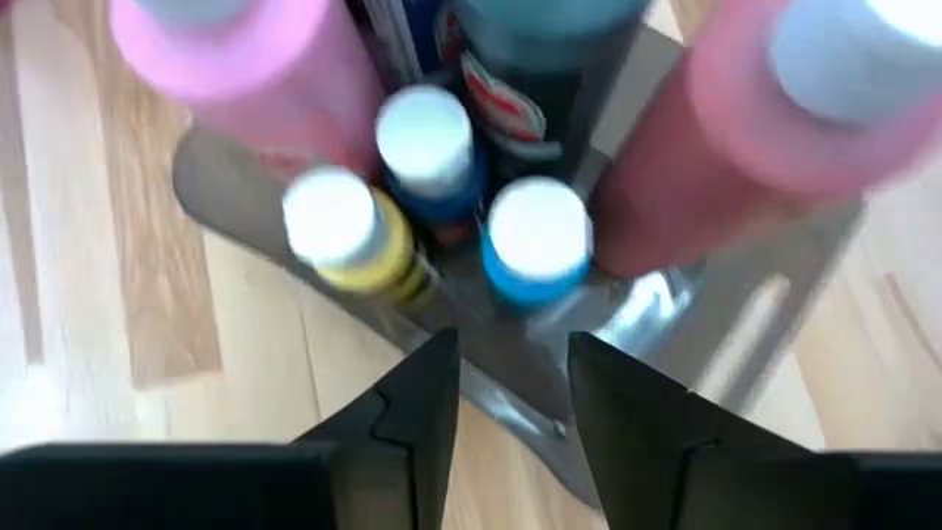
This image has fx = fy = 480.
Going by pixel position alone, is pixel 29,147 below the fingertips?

no

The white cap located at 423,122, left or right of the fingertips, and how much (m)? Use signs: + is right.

-0.025

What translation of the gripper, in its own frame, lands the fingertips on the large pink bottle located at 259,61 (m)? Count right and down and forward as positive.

[-0.055, -0.061, 0.013]

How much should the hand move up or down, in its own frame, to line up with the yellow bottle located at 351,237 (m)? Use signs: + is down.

-0.017

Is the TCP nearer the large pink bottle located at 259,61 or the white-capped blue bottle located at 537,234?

white-capped blue bottle

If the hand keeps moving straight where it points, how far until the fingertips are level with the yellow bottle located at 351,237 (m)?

0.030

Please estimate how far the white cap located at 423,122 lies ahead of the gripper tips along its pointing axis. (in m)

0.047

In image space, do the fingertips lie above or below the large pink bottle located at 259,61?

below

